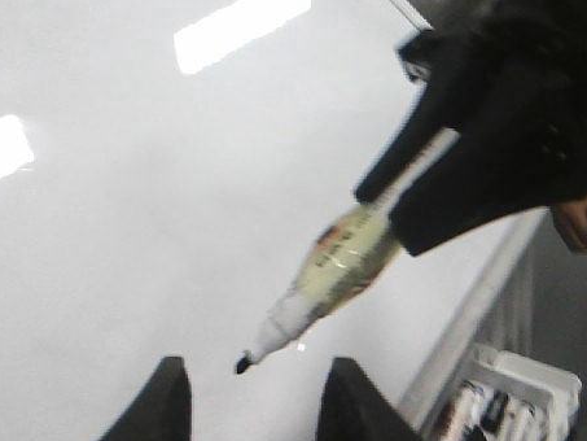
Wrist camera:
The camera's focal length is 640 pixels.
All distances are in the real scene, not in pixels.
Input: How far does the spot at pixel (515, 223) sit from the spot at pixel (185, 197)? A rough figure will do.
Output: 30 cm
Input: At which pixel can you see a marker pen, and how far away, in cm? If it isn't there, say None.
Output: (338, 274), 24 cm
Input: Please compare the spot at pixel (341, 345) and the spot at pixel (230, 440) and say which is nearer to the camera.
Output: the spot at pixel (230, 440)
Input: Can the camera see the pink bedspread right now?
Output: no
